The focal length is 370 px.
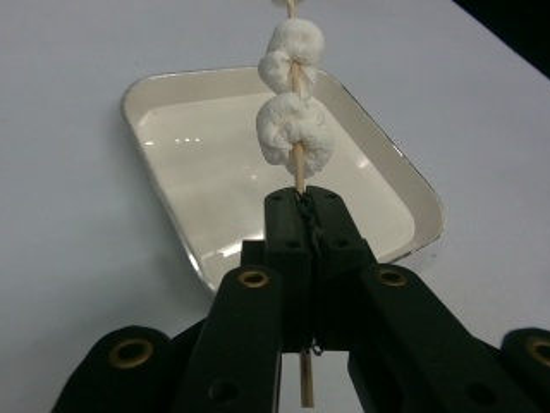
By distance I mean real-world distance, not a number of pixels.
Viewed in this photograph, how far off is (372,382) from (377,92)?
278 mm

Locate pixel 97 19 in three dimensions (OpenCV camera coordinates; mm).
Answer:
(-124, -130, 254)

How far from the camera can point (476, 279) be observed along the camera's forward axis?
8.65 inches

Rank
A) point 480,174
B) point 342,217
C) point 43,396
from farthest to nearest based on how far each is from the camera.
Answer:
point 480,174 → point 43,396 → point 342,217

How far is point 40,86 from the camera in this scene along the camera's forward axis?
20.4cm

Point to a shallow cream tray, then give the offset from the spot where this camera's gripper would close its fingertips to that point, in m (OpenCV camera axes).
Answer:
(201,155), offset (-0.048, -0.036, 0.095)

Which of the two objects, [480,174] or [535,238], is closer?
[535,238]

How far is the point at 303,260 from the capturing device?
80 millimetres

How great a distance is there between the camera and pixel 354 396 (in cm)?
15.8

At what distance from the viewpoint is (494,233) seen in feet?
0.81

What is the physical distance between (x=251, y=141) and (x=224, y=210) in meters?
0.06

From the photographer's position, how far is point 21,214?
0.16 meters

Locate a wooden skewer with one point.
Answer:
(299,172)

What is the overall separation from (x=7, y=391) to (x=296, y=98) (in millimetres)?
135

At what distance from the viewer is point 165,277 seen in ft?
0.54

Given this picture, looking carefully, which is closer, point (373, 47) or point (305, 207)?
point (305, 207)

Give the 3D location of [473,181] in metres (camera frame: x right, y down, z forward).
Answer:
(0.144, -0.018, 0.275)

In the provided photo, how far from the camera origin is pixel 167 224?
7.04 inches

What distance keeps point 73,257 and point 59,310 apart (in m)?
0.02
